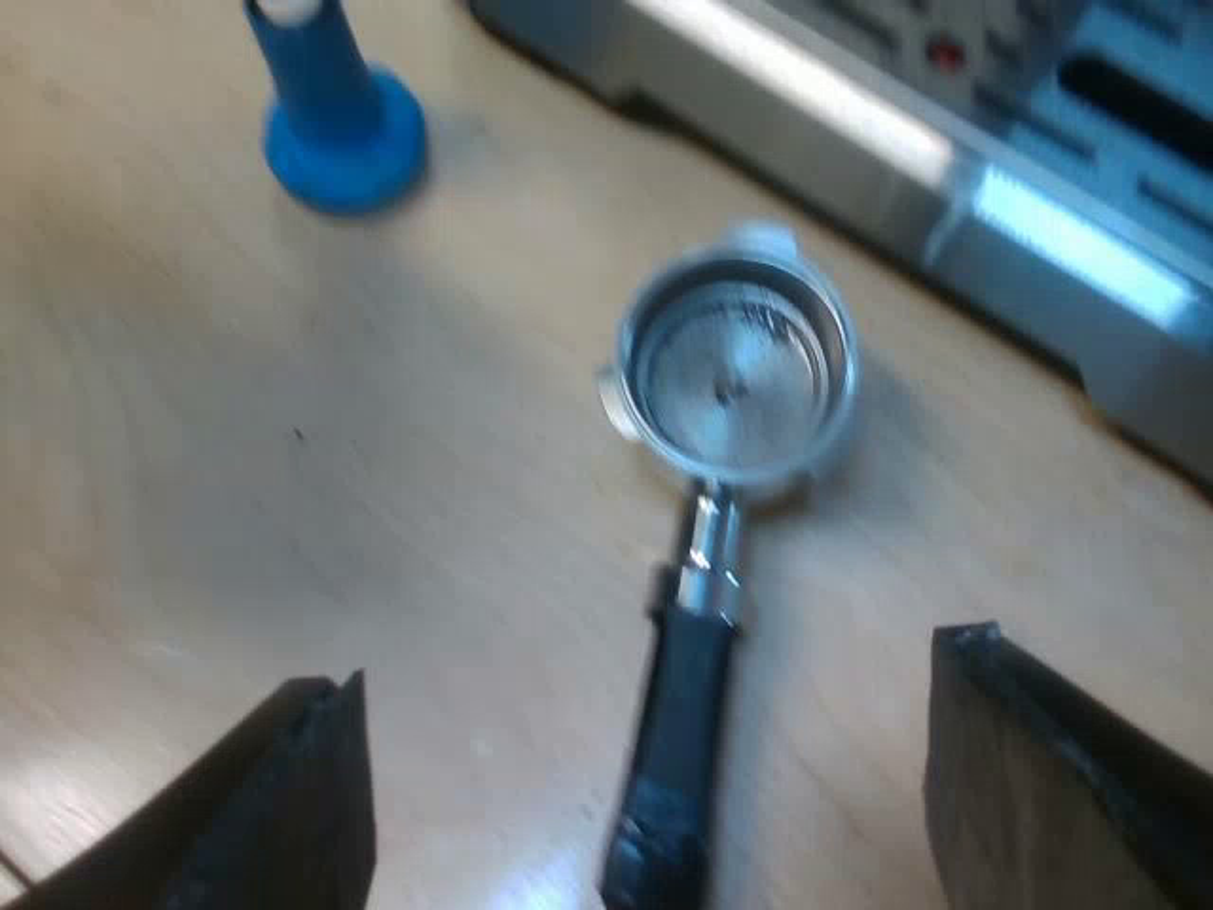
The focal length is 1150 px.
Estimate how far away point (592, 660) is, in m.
0.324
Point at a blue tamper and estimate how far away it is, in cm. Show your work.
Position in the image: (338, 114)
Endpoints: (267, 113), (410, 92)
Size in the image = sqrt((410 - 267)**2 + (113 - 92)**2) = 145 px
Real size ~ 4.4 cm
Distance = focal length * real size / size in the image = 1150 * 4.4 / 145 = 34.9 cm
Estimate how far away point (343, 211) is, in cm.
37.1
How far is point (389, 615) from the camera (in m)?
0.330
